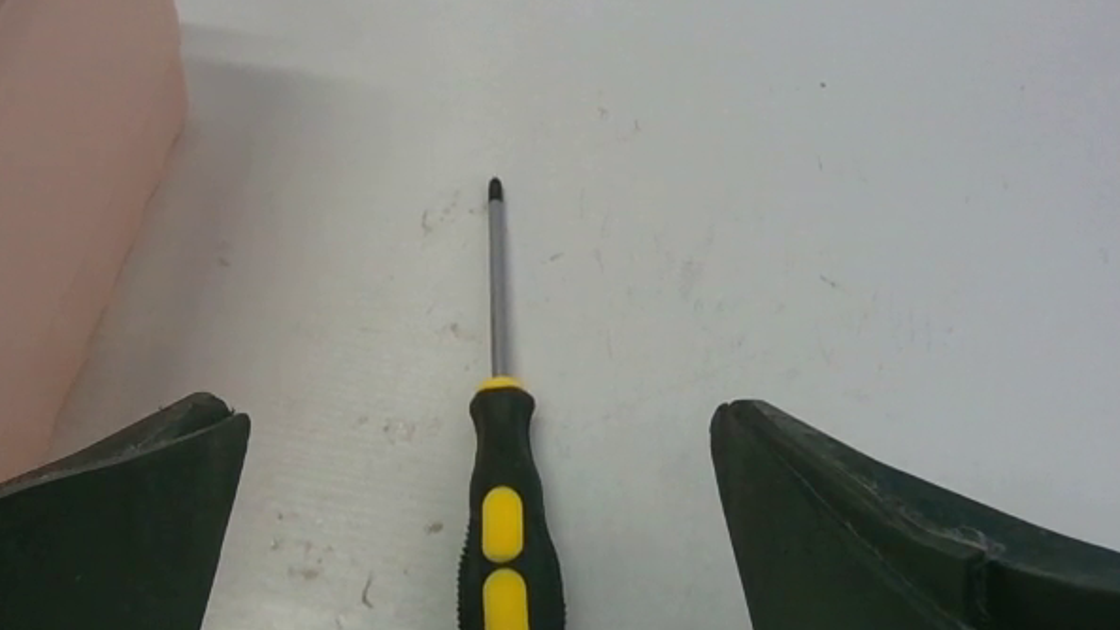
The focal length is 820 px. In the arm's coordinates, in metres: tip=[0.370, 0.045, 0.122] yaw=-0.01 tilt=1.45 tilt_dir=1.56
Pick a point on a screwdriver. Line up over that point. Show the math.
Screwdriver: at (511, 581)
Going straight down, the gripper lands at: (470, 565)
Offset right in the picture ≈ 0.011 m
Offset up in the picture ≈ -0.006 m
Picture right, in the arm's axes = (cos(yaw), sin(yaw)) = (cos(-0.01), sin(-0.01)) = (1.000, -0.010)
Picture up, in the arm's axes = (-sin(yaw), cos(yaw)) = (0.010, 1.000)
Move = offset right × picture right + offset up × picture up = 0.011 × (1.000, -0.010) + (-0.006) × (0.010, 1.000) = (0.011, -0.006) m
New position = tip + move = (0.370, 0.045) + (0.011, -0.006) = (0.381, 0.039) m
Distance to move = √(0.011² + (-0.006)²) = 0.013 m
Lined up before moving (within 0.02 m)? 0.013 < 0.02, so yes
